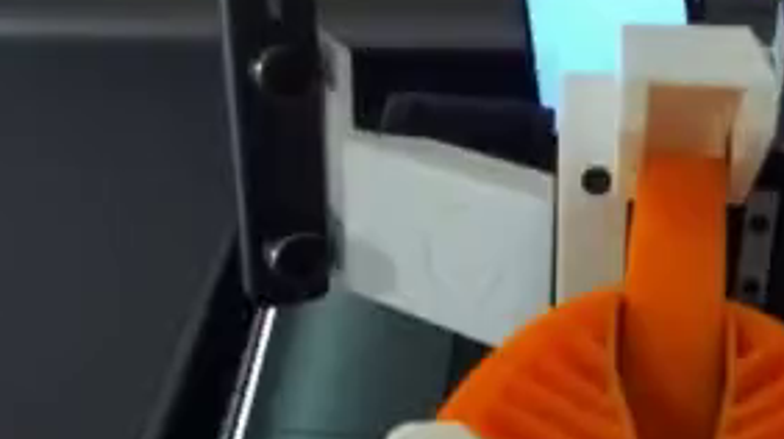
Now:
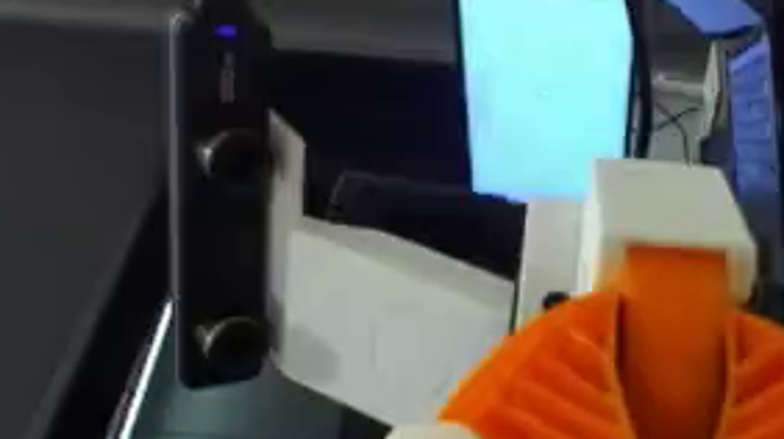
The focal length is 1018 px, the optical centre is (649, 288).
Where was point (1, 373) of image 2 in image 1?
[118, 375]
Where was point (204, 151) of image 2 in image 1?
[256, 67]
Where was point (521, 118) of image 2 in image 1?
hidden
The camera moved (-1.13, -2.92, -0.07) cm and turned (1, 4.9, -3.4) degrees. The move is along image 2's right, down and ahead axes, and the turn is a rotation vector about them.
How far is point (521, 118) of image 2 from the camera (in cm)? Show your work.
Same point in image 1: hidden, so can't triangulate
Estimated depth ~ 219.4 cm
